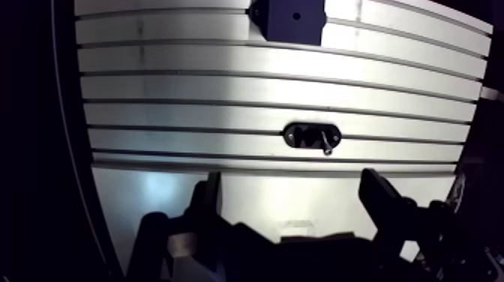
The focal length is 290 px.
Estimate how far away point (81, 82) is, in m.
0.445
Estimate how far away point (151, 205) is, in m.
0.547
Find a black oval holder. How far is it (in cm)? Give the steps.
Location: (311, 136)
Edge pixels: (308, 149), (313, 123)
Apparent span = sqrt((313 - 308)**2 + (149 - 123)**2) = 26 px
Real span ~ 4.6 cm
Depth = focal length * real span / apparent span = 290 * 4.6 / 26 = 51.3 cm
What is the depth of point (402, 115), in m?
0.483
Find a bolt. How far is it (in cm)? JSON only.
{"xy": [326, 144], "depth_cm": 46.0}
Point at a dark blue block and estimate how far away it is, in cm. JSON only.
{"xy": [292, 16], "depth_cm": 34.4}
